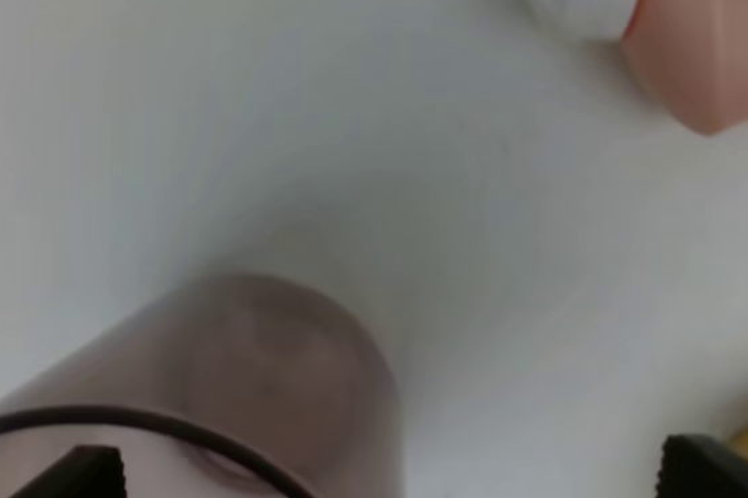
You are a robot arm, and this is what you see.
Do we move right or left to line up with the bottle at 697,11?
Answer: right
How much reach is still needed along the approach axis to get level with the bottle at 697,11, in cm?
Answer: 4.5
